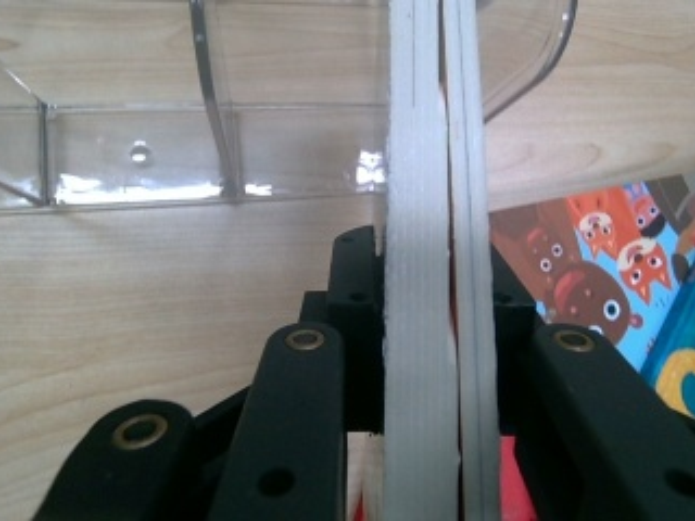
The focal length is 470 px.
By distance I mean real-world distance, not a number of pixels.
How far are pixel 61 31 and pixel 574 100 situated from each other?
0.867 ft

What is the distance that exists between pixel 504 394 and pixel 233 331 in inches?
6.35

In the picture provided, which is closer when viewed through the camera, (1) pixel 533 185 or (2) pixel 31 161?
(2) pixel 31 161

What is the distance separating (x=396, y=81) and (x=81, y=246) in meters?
0.19

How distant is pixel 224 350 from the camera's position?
0.22 meters

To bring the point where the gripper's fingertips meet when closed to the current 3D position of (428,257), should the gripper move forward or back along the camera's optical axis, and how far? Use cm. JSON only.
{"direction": "back", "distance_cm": 3.7}

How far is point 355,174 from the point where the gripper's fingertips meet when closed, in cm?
13.4

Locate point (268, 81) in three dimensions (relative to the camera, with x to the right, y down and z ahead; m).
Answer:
(-0.039, -0.089, 0.234)

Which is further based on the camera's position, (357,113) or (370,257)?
(357,113)

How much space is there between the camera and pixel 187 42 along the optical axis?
0.752 ft

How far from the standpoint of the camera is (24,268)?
0.21 metres

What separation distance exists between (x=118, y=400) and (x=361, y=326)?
6.81 inches

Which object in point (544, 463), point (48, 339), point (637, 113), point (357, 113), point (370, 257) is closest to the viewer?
point (544, 463)

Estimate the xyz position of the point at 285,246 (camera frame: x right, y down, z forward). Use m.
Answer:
(-0.029, -0.007, 0.228)

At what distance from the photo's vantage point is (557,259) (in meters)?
0.23

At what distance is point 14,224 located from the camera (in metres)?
0.21

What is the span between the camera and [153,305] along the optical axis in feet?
0.71

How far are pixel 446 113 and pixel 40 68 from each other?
0.716 feet

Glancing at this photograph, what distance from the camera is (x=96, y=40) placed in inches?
8.74

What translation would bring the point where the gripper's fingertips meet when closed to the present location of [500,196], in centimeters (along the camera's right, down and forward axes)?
(6.9, -3.6, 13.8)

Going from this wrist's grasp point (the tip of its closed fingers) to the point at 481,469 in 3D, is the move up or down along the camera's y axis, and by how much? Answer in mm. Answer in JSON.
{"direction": "down", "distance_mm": 29}

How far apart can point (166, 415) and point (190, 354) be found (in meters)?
0.16

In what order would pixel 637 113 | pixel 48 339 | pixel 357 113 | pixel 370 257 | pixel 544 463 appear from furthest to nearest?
pixel 637 113
pixel 357 113
pixel 48 339
pixel 370 257
pixel 544 463

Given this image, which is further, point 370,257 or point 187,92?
point 187,92

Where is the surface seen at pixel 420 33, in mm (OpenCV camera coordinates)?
(13, -39, 80)

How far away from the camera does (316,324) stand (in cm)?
8.2

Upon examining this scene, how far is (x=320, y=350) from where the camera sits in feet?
0.24
